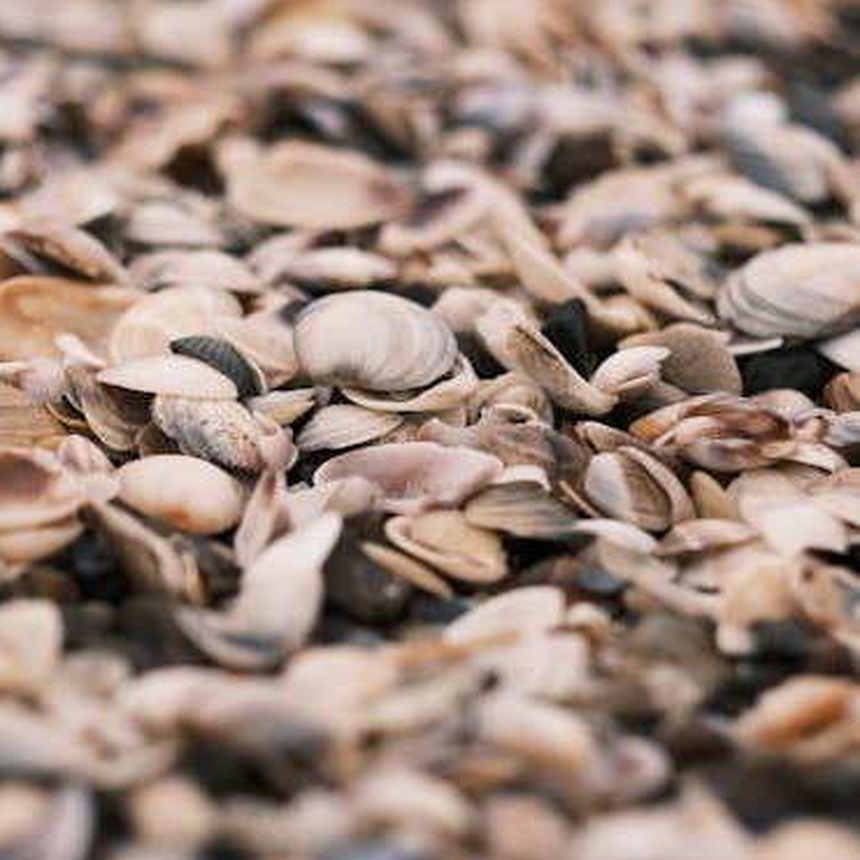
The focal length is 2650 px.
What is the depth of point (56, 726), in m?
0.322
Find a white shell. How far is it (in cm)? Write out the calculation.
Position in the image: (414, 473)
Edge pixels: (317, 470), (496, 475)
Size in the image = sqrt((496 - 317)^2 + (475 - 470)^2) = 179 px
Actual size: about 2.5 cm
Distance from the camera = focal length * actual size / size in the image = 2650 * 2.5 / 179 = 37.0 cm
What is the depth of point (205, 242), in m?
0.436
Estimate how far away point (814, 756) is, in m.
0.325
